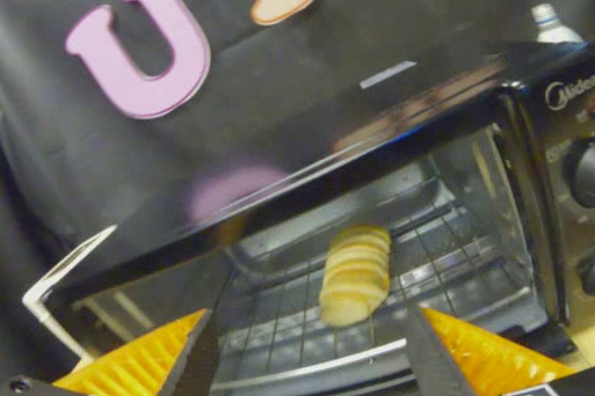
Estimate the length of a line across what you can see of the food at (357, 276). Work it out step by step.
Real size ≈ 4.2 cm
Edge pixels: (324, 275), (389, 277)
Apparent size = √((389 − 324)² + (277 − 275)²) = 65 px
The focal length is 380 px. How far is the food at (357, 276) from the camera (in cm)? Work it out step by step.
Distance from the camera = focal length × real size / apparent size = 380 × 4.2 / 65 = 24.6 cm
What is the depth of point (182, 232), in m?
0.165
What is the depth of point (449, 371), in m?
0.089
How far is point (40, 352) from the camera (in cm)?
56.3
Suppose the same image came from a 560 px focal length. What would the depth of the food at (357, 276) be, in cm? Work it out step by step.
Distance from the camera = focal length × real size / apparent size = 560 × 4.2 / 65 = 36.2 cm
